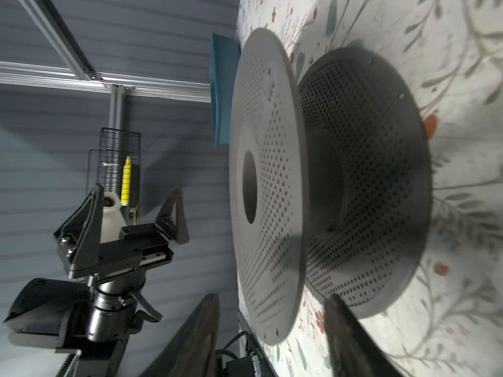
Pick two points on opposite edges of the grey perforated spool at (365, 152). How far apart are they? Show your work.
Actual size ≈ 15.6 cm
Edge pixels: (362, 50), (371, 314)
Apparent size = √((371 - 362)² + (314 - 50)²) = 264 px
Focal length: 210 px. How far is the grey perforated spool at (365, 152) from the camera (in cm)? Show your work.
Distance = focal length · actual size / apparent size = 210 · 15.6 / 264 = 12.4 cm
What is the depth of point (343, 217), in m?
0.154
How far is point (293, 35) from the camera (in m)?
0.232
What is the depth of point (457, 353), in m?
0.090
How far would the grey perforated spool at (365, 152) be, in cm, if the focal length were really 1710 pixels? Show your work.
Distance = focal length · actual size / apparent size = 1710 · 15.6 / 264 = 101.0 cm
